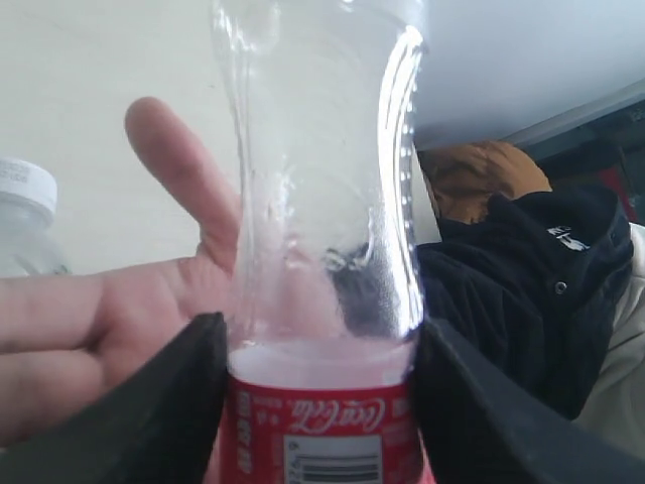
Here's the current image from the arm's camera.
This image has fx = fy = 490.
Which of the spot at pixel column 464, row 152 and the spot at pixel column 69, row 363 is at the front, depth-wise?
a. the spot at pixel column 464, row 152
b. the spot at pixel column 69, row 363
b. the spot at pixel column 69, row 363
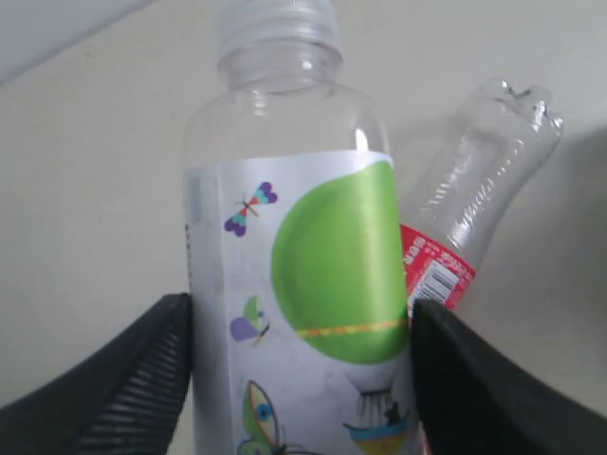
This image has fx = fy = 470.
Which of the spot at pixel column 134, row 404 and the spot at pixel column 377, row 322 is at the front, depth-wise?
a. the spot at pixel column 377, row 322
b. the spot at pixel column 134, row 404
b. the spot at pixel column 134, row 404
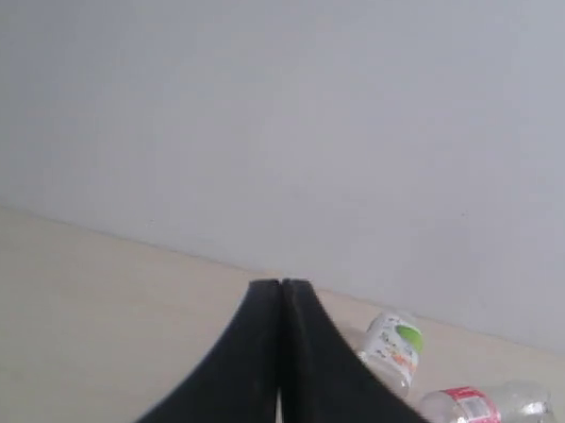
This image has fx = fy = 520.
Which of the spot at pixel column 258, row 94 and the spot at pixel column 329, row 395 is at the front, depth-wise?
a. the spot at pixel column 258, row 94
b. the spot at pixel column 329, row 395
b. the spot at pixel column 329, row 395
